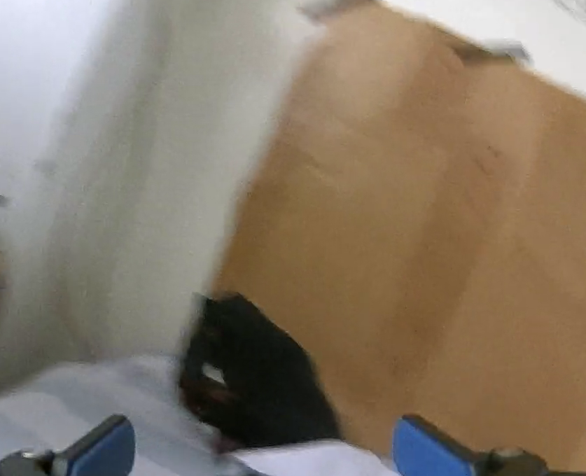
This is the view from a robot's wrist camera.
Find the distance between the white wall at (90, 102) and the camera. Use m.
0.604 meters.

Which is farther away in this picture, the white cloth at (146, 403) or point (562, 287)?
Point (562, 287).

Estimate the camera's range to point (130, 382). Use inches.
17.7 inches.

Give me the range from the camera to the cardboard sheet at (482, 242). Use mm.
685 millimeters.

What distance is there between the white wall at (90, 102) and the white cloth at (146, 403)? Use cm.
38.5 centimeters.

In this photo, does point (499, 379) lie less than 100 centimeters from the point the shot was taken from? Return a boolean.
True

